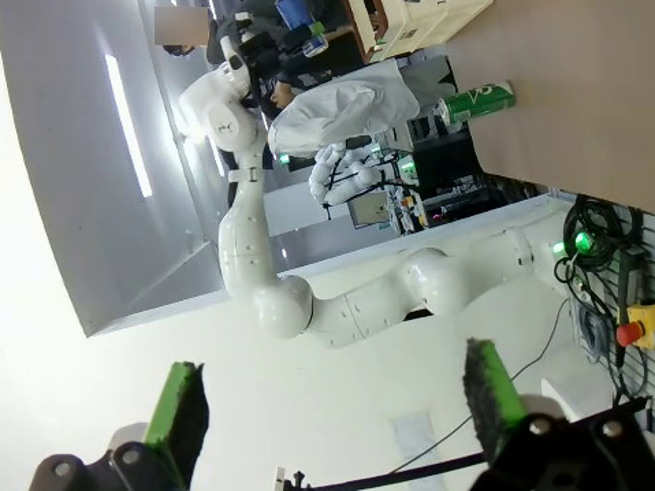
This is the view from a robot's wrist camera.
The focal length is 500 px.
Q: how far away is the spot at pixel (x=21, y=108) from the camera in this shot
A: 2.10 m.
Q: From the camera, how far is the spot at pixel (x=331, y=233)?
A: 5.35 m.
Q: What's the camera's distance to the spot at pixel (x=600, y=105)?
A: 0.55 m.
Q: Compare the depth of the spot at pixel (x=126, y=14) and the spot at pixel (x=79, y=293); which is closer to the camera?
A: The spot at pixel (x=79, y=293).
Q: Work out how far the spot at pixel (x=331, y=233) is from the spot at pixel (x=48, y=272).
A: 3.52 m.
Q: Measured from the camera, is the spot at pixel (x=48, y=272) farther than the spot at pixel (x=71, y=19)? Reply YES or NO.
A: NO.
